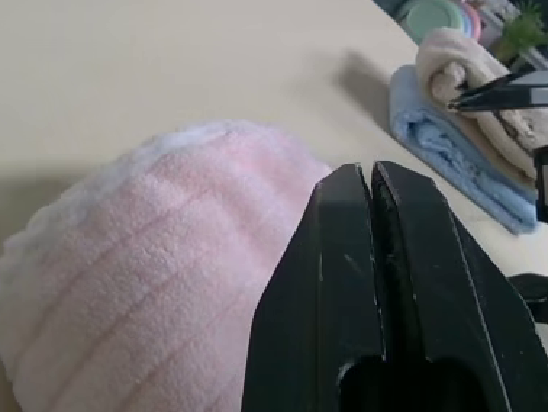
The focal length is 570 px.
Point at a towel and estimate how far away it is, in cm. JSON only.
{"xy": [422, 126], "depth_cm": 45.8}
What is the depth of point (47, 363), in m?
0.121
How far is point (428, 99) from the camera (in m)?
0.454
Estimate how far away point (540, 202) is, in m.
0.272
